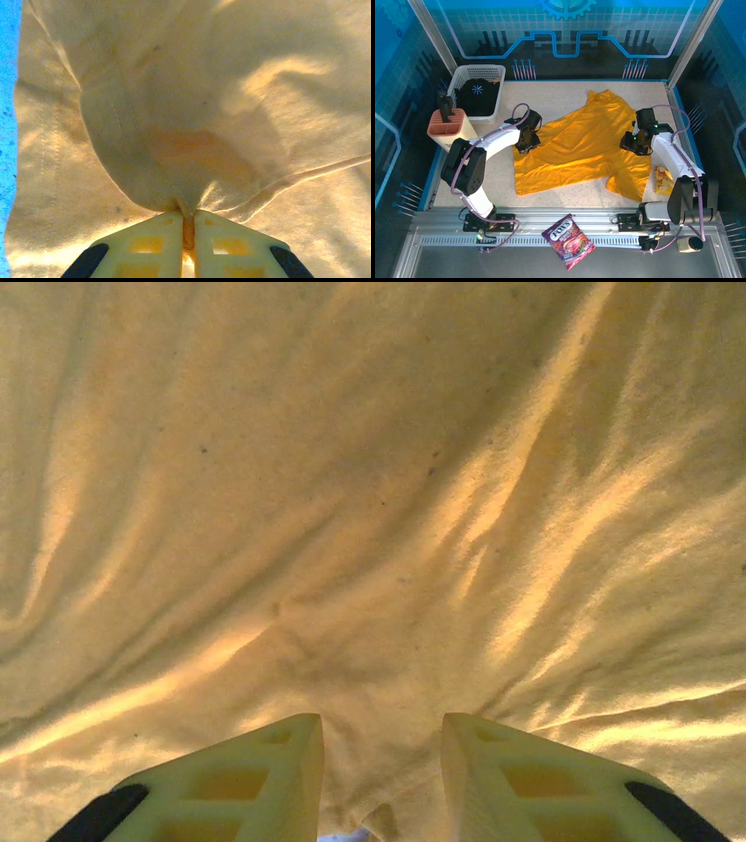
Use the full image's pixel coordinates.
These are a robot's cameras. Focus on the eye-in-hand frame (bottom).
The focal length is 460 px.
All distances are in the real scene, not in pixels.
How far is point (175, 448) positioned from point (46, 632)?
0.441ft

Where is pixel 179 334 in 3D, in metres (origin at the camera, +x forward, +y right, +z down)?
(0.192, -0.083, -0.098)

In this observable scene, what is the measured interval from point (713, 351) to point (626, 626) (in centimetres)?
9.4

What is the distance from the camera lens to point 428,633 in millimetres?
187

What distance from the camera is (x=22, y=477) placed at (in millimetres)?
231

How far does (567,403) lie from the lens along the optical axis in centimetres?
15.6

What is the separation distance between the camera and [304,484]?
190 millimetres

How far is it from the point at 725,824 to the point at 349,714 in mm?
150

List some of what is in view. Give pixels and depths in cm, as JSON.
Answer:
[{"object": "t-shirt", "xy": [374, 540], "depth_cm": 18.6}]

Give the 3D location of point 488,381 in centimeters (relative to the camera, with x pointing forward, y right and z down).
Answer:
(16.3, 4.1, -6.6)

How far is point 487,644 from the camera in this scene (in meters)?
0.181

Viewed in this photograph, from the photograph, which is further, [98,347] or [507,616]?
[98,347]

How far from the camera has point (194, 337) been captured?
19.0 cm

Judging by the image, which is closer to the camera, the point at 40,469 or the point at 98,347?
the point at 98,347

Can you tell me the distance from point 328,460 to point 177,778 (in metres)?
0.140

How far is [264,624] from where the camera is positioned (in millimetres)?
208

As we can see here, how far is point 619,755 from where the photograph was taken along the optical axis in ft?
0.575
